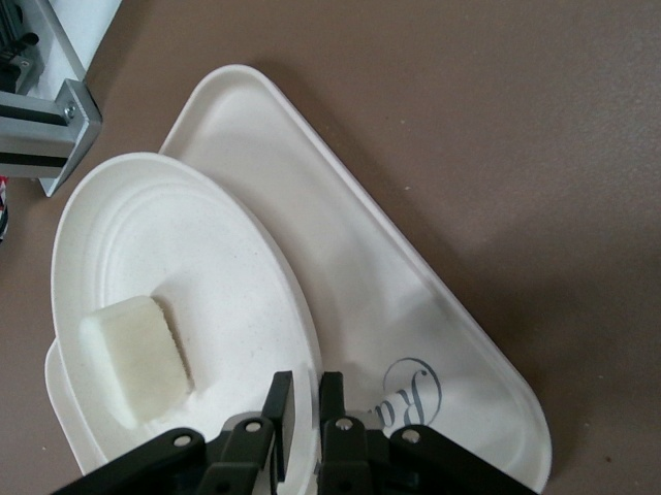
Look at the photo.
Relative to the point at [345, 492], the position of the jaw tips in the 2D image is higher.
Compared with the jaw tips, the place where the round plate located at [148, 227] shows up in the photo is higher.
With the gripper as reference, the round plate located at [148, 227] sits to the left.
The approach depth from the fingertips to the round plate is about 3 in.
